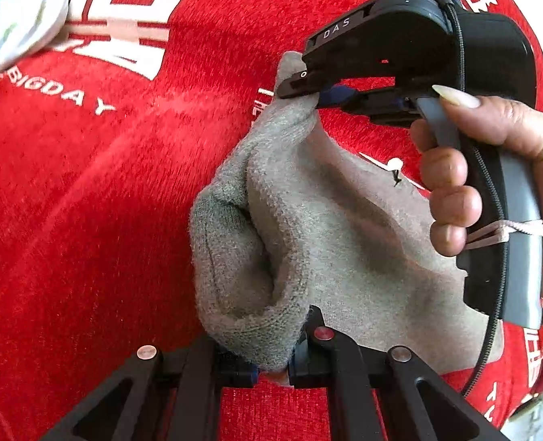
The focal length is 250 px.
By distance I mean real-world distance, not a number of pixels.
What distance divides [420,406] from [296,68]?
0.759 feet

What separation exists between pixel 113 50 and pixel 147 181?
31.7 centimetres

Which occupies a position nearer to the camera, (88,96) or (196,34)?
(88,96)

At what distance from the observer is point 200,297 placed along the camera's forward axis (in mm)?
82

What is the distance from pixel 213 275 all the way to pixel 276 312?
1.12 inches

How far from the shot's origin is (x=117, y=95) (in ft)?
0.786

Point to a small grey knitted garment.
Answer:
(337, 236)

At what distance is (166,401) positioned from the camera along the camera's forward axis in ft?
0.198

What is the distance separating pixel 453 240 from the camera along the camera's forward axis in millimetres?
82

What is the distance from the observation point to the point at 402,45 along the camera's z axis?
82 millimetres

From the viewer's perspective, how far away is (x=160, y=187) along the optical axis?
0.174m

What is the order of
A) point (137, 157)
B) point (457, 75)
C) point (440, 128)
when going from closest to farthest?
point (457, 75)
point (440, 128)
point (137, 157)

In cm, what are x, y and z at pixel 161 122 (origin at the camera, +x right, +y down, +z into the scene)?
(-12.1, -10.7, 23.8)

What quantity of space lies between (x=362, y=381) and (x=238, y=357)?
41 millimetres

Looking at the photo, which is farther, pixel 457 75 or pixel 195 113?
pixel 195 113

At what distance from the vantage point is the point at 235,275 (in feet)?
0.286

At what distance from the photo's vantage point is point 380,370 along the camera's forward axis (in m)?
0.064

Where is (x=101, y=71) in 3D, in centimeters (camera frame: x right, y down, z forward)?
(-23.8, -20.7, 24.0)
